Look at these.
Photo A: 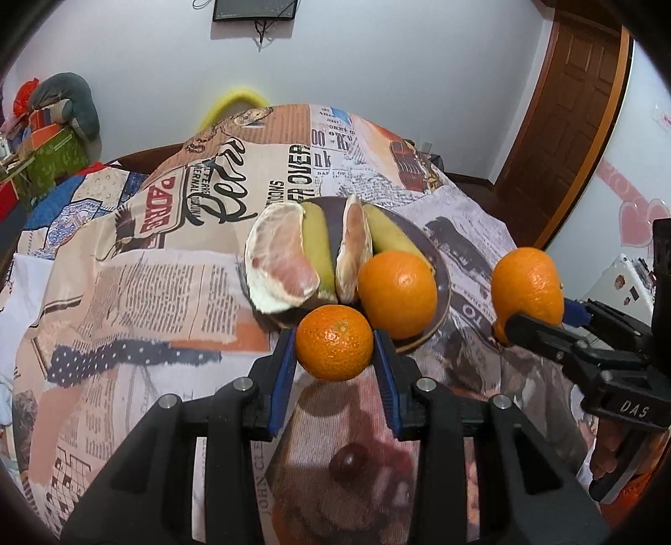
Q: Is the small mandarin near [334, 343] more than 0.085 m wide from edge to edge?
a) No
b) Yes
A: a
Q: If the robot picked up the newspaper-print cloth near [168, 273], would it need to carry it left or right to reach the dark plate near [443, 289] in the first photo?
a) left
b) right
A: b
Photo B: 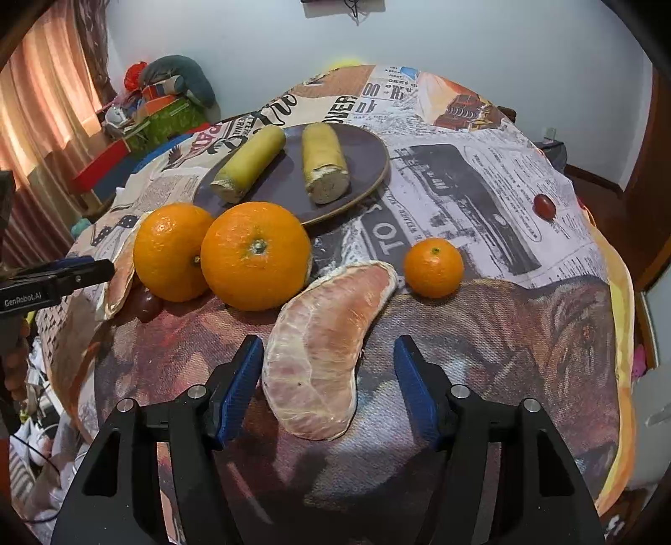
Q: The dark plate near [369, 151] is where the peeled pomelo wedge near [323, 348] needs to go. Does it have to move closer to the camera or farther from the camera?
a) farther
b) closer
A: a
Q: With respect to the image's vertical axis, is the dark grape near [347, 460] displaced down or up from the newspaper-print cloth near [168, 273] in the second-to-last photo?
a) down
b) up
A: a
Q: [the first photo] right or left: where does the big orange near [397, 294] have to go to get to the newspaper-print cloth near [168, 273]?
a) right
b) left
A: b
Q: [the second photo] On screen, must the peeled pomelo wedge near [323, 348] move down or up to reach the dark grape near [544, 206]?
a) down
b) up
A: b
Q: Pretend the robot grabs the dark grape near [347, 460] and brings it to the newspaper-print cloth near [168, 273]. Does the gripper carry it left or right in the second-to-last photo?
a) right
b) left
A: b
